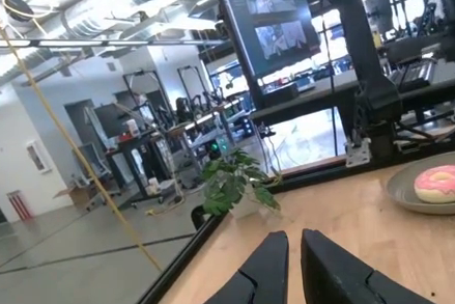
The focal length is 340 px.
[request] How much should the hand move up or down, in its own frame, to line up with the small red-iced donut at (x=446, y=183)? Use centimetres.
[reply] Down 10 cm.
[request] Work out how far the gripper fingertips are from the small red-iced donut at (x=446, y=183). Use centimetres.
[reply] 42 cm.
